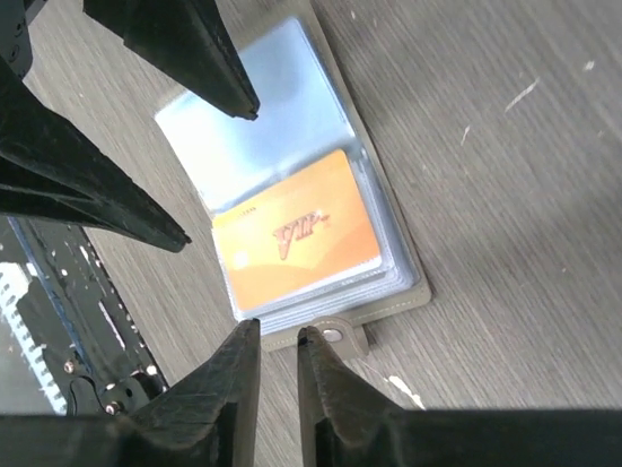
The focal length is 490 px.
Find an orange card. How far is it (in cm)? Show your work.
Position in the image: (294, 236)
Edge pixels: (273, 186), (313, 283)
Apparent span = √((313 − 273)² + (283 − 186)²) = 105 px
Actual span ≈ 5.3 cm
Distance from the camera = focal length × actual span / apparent span = 490 × 5.3 / 105 = 24.7 cm
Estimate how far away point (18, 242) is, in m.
0.374
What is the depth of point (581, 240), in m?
0.202
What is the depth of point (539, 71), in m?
0.198
